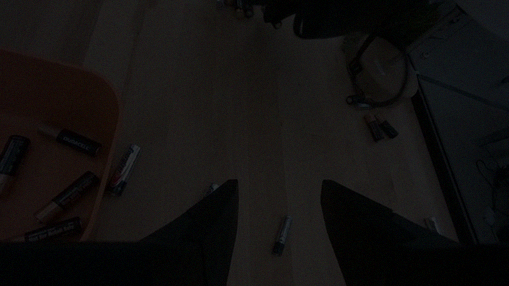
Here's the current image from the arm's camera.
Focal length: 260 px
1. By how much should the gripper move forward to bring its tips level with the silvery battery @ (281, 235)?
About 12.6 cm along the axis.
